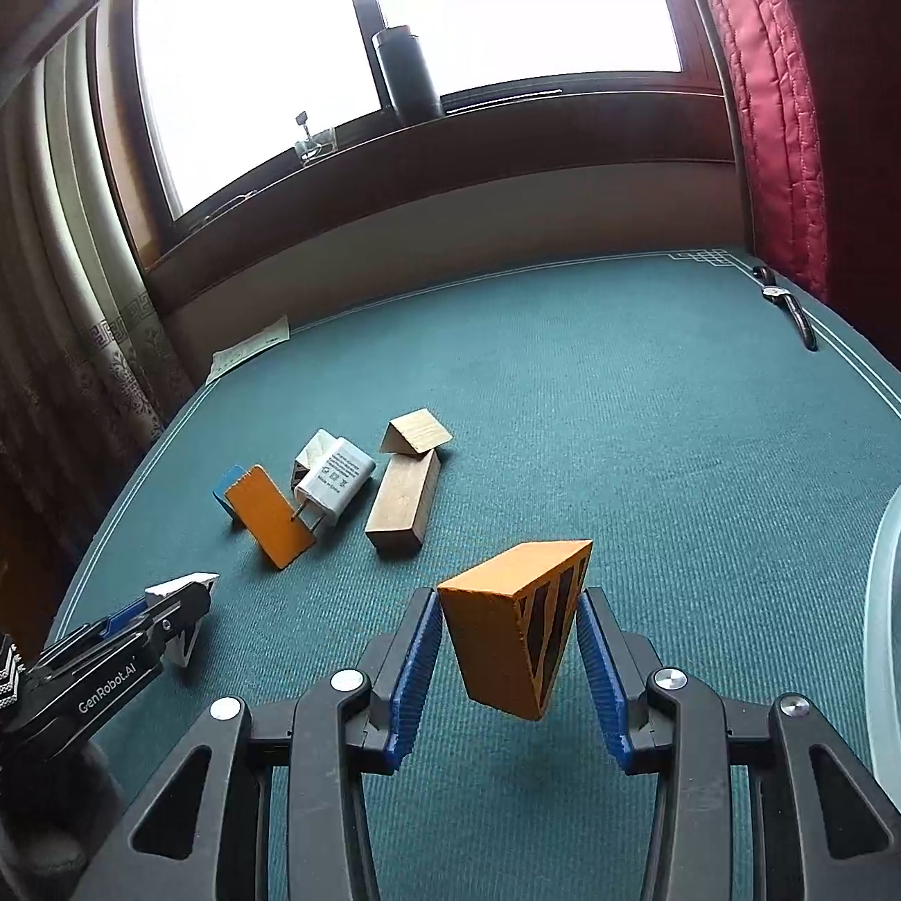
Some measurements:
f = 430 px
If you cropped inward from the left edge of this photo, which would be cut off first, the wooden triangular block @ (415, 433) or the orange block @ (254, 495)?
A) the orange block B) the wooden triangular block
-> A) the orange block
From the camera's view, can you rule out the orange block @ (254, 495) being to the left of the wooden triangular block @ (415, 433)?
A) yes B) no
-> B) no
